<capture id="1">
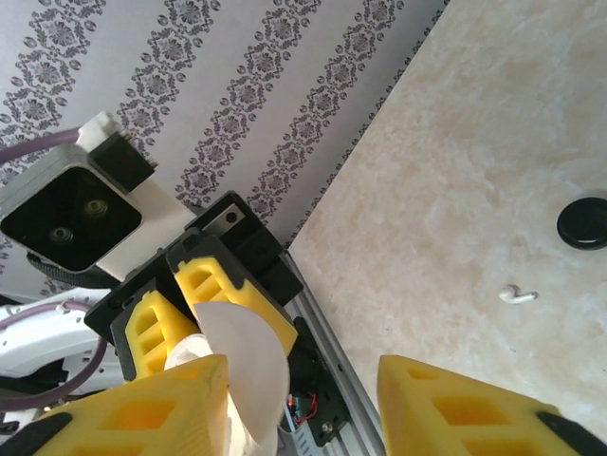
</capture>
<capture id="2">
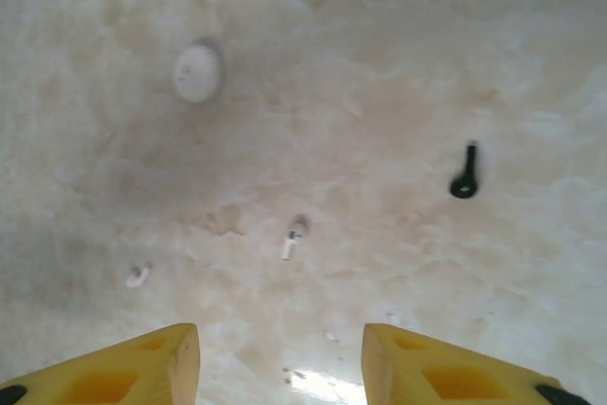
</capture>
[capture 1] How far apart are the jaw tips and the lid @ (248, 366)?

Around 1.8cm.

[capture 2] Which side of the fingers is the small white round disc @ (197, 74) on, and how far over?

6.8cm to the left.

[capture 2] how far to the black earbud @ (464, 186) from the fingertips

Around 19.2cm.

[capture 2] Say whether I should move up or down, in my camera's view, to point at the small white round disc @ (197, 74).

Up.

